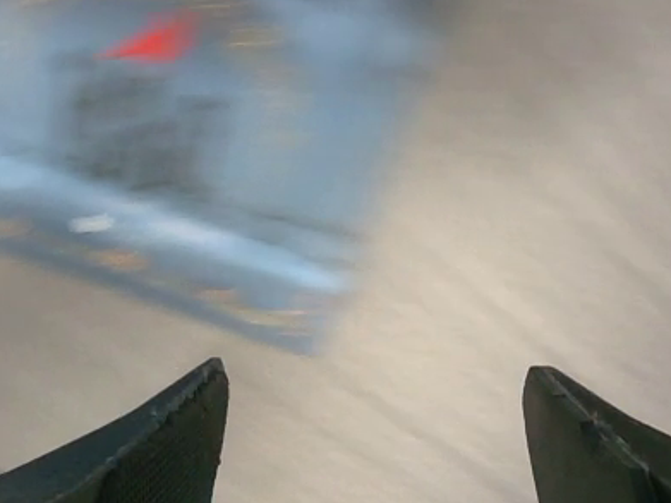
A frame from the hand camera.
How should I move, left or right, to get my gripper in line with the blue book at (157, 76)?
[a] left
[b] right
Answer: a
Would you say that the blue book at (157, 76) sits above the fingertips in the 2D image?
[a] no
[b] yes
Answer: b
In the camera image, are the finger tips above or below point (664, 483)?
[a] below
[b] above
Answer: b
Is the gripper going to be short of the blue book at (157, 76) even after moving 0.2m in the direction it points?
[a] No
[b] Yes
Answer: a
